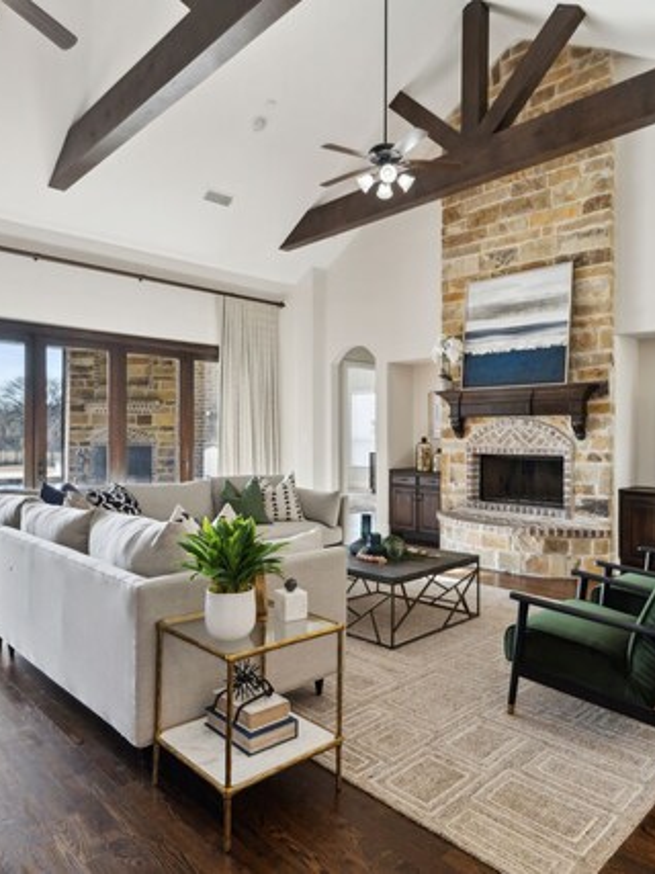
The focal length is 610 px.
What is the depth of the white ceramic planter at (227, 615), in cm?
209.8
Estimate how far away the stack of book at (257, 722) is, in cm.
215.0
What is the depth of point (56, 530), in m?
3.10
